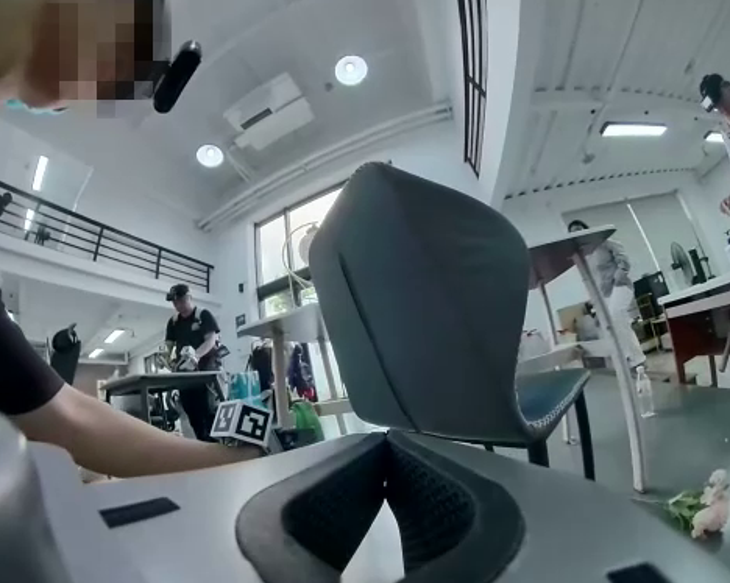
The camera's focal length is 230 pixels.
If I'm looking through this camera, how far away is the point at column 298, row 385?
Around 3.79 meters.
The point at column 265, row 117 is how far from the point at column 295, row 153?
Around 1.48 meters.
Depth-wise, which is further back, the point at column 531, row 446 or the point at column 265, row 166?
The point at column 265, row 166.
